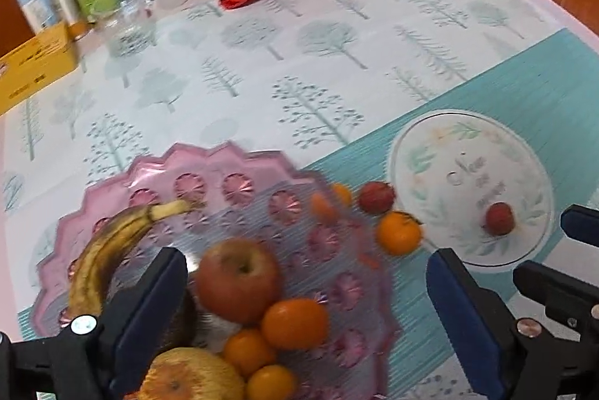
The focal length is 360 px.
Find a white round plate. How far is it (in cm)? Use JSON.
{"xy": [473, 184], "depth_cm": 35.3}
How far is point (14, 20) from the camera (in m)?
0.479
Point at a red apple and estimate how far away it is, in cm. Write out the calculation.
Pixel: (238, 279)
Edge pixels: (200, 260), (279, 300)
Apparent span = sqrt((279 - 200)^2 + (300 - 260)^2) = 89 px
Physical span ≈ 6.4 cm
Distance = focal length * physical span / apparent span = 360 * 6.4 / 89 = 25.9 cm
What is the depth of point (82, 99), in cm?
43.4
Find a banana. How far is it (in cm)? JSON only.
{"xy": [114, 247], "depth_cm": 24.3}
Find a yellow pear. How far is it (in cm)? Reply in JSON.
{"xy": [189, 393], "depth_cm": 17.5}
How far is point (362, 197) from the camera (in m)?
0.326
